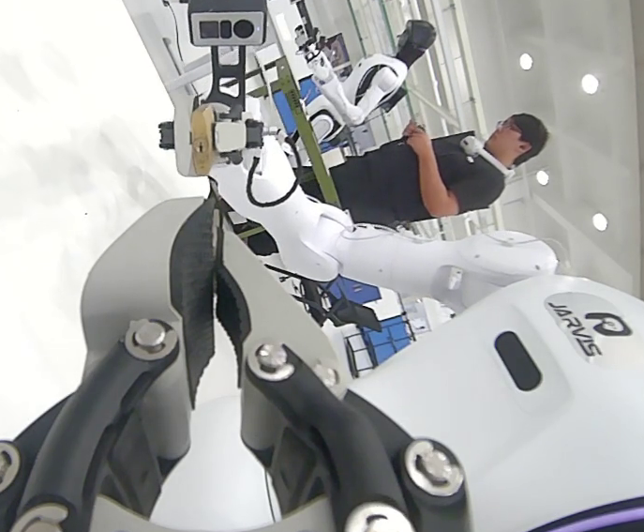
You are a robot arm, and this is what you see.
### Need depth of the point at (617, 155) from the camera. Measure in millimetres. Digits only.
5288

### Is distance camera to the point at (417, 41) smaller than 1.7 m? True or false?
False.

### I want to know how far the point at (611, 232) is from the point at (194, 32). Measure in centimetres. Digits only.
651.7

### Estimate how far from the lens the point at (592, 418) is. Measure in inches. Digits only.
15.2

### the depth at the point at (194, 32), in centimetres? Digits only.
35.2

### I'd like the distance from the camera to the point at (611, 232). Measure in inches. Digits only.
230.9

